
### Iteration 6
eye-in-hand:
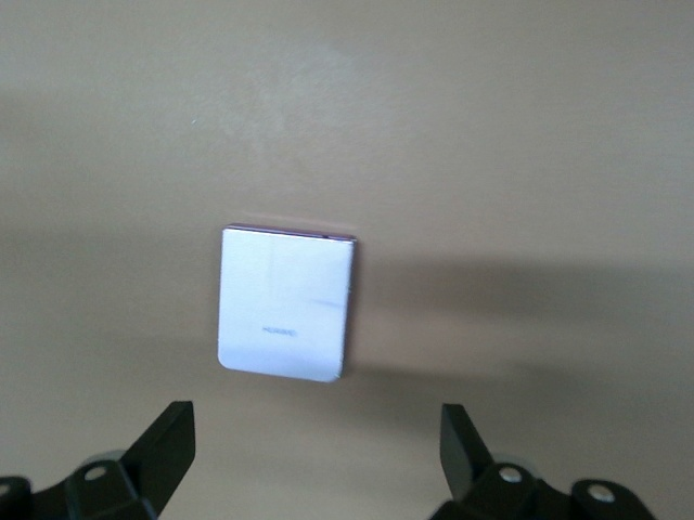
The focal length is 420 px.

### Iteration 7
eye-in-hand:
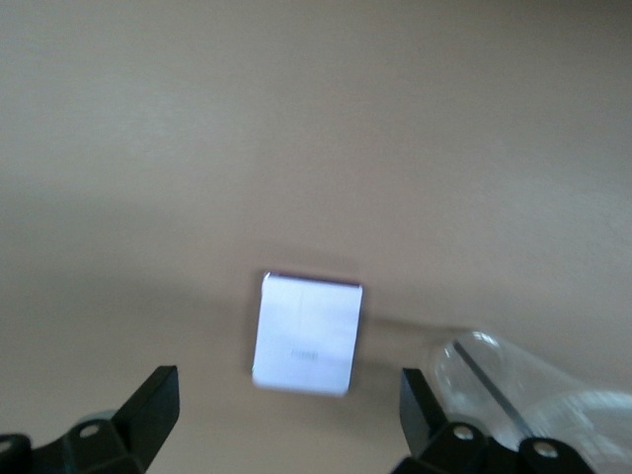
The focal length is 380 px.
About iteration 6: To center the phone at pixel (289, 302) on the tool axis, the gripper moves 23 millimetres to the left and 28 millimetres up.
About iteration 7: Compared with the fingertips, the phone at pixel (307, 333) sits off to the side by 4 millimetres to the right.
